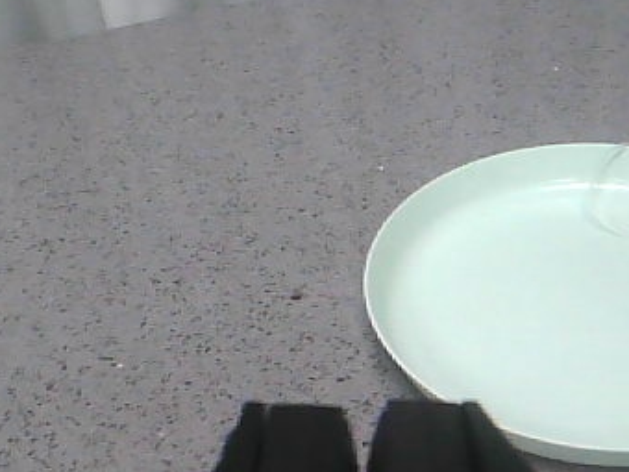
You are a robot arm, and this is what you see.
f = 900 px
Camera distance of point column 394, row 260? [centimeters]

The depth is 38.5 cm.

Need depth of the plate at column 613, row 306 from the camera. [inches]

I'd say 14.2 in.

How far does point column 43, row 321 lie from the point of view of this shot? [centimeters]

Around 40.2 cm.

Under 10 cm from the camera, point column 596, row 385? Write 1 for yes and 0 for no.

0

